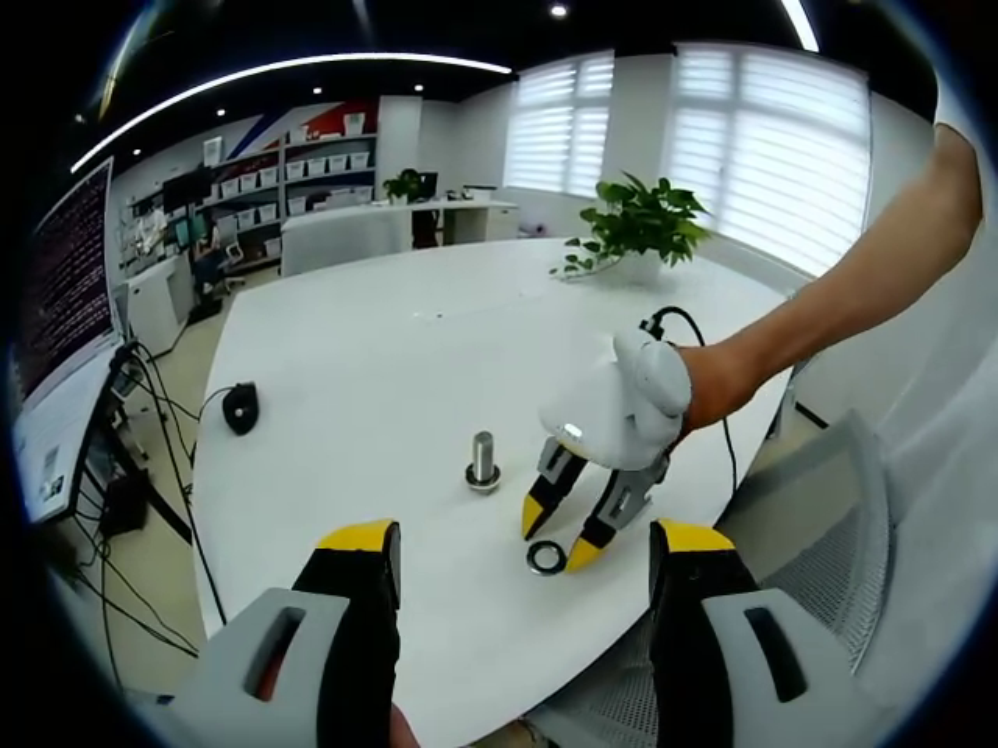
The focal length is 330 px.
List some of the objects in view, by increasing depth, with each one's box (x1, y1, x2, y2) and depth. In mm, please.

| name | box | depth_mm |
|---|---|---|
| black computer mouse | [221, 382, 259, 436] | 329 |
| green potted plant | [550, 173, 710, 282] | 872 |
| green potted plant | [384, 168, 419, 204] | 2552 |
| white window blind | [504, 51, 613, 196] | 2759 |
| black monitor | [418, 171, 438, 199] | 2835 |
| white storage bin | [259, 203, 278, 223] | 2880 |
| white storage bin | [345, 112, 365, 136] | 2981 |

